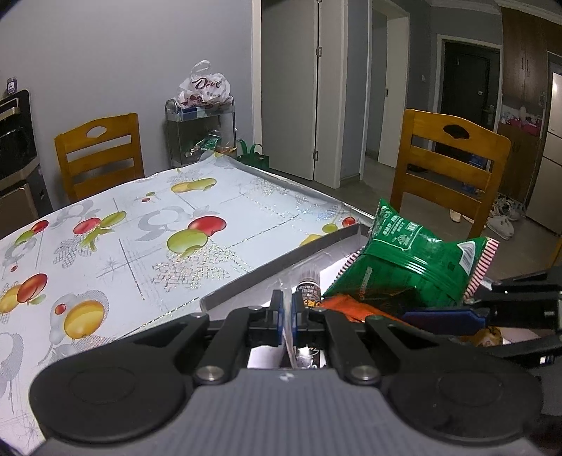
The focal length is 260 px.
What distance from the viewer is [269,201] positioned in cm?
40.5

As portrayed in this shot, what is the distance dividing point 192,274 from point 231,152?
117.8cm

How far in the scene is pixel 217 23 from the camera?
109.8 cm

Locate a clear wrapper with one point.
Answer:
(290, 336)

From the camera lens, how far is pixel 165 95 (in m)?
1.138

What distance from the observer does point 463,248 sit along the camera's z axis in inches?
6.30

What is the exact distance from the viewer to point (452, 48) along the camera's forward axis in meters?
2.391

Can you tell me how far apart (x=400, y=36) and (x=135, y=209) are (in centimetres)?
341.2

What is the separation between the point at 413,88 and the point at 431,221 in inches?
77.20

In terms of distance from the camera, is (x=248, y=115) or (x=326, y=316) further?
(x=248, y=115)

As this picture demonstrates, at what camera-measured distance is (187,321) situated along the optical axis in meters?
0.093

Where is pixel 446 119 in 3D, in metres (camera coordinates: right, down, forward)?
(0.584, -0.416, 0.741)

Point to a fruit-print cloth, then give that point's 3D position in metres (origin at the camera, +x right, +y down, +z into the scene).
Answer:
(141, 224), at (-0.221, -0.015, 0.355)

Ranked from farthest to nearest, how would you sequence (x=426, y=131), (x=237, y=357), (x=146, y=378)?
(x=426, y=131), (x=237, y=357), (x=146, y=378)

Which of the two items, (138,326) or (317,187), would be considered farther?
(317,187)

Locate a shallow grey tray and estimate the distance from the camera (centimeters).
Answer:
[281,266], 23.3 centimeters

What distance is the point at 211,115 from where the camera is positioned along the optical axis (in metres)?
1.164

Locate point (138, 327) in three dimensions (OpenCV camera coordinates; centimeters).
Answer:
(-13.5, 8.6, 20.1)

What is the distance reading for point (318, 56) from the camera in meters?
1.933

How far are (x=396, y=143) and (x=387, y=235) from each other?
10.751ft
